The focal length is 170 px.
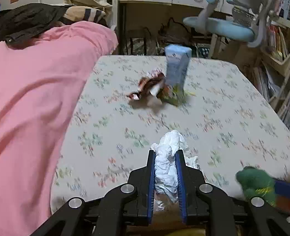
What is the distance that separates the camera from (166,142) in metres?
0.138

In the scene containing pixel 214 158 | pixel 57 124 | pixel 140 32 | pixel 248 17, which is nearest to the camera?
pixel 214 158

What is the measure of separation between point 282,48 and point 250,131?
0.863m

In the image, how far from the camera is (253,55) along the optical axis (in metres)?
0.963

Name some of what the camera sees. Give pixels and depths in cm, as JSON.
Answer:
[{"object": "blue carton", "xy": [177, 66], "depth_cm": 31.8}, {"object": "blue chair", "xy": [236, 16], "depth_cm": 66.0}, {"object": "crumpled red-brown wrapper", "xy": [149, 89], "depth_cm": 33.5}, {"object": "crumpled white tissue", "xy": [168, 165], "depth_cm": 12.0}, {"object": "green pouch", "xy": [258, 185], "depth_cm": 12.4}, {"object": "floral table", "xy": [219, 110], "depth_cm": 36.9}]

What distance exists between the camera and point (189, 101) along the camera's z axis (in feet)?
1.281

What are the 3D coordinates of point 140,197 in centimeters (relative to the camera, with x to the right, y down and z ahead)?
(-0.3, 3.9, 7.8)

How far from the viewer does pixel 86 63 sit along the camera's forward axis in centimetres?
50.4

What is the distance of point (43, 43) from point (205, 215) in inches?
28.67

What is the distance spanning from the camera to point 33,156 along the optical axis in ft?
0.714

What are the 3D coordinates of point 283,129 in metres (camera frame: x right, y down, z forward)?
(0.332, 0.031, 0.311)

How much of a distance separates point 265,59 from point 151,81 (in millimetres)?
1039

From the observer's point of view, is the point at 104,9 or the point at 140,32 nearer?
the point at 104,9

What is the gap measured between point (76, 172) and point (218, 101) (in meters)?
0.352

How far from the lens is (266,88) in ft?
3.000

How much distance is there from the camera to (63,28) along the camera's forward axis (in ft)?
2.087

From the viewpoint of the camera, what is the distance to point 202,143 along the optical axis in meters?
0.292

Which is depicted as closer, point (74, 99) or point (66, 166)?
point (66, 166)
